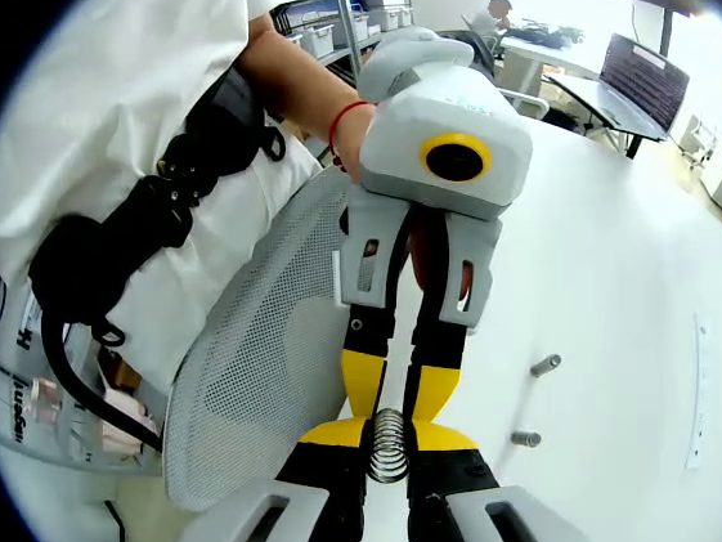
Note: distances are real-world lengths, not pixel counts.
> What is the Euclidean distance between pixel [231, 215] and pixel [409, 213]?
13.5 centimeters
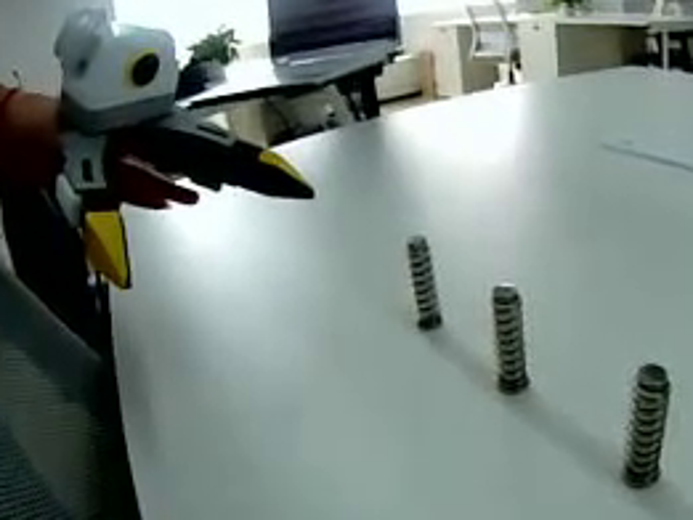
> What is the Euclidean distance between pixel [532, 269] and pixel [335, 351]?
15.2 centimeters
